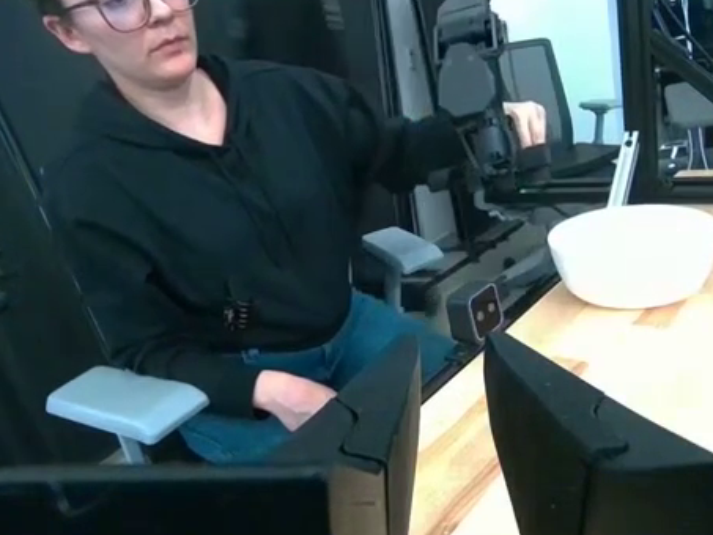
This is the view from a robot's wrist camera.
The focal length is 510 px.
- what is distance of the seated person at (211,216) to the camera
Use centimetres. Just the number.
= 63.1
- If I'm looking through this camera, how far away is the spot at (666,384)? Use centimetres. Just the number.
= 35.4
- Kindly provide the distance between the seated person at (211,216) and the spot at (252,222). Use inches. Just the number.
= 1.9
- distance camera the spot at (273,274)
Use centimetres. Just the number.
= 67.4
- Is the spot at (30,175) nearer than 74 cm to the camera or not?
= no
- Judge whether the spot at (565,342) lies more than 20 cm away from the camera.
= yes
